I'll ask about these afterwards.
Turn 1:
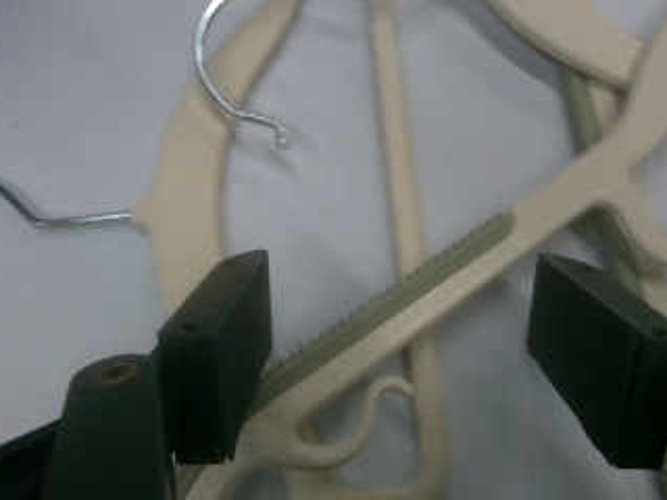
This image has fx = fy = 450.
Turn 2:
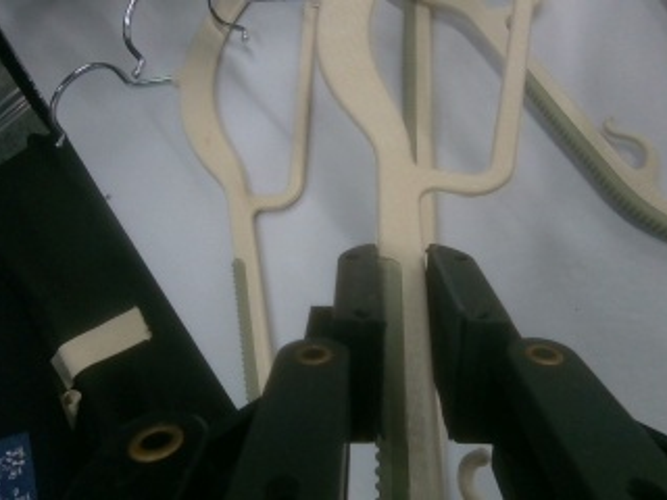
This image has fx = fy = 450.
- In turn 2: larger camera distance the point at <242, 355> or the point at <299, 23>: The point at <299, 23>
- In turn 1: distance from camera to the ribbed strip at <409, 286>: 11.1 centimeters
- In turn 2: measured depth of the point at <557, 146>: 17.9 centimeters
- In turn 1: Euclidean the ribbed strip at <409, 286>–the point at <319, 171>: 4.2 centimeters
